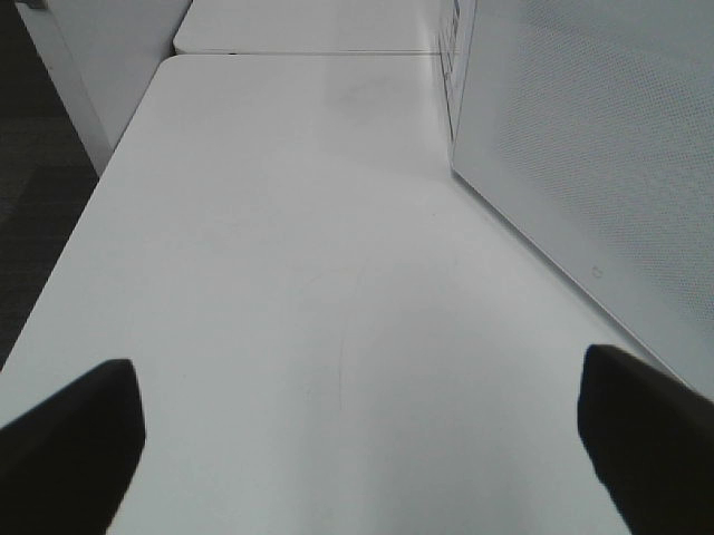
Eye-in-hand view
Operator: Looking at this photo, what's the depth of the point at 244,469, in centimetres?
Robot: 35.9 cm
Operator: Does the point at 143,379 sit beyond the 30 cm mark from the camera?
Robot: yes
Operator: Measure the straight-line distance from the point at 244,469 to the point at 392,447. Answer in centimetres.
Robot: 9.7 cm
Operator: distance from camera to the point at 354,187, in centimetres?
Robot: 54.0 cm
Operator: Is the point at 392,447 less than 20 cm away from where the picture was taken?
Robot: no
